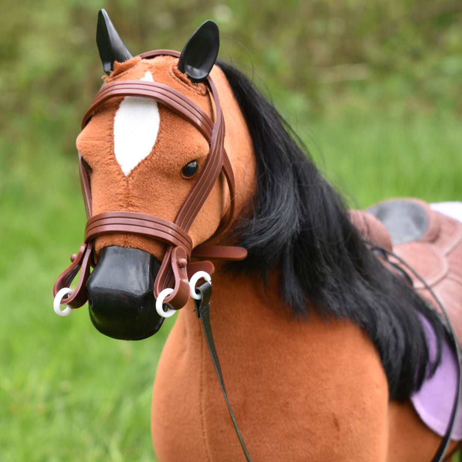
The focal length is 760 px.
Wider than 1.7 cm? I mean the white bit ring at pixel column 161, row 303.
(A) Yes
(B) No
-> A
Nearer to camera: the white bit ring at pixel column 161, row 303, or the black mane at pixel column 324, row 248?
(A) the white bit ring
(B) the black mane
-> A
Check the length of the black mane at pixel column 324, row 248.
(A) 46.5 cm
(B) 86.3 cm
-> A
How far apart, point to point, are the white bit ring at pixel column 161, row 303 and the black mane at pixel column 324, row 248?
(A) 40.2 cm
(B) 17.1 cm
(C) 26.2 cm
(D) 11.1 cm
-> C
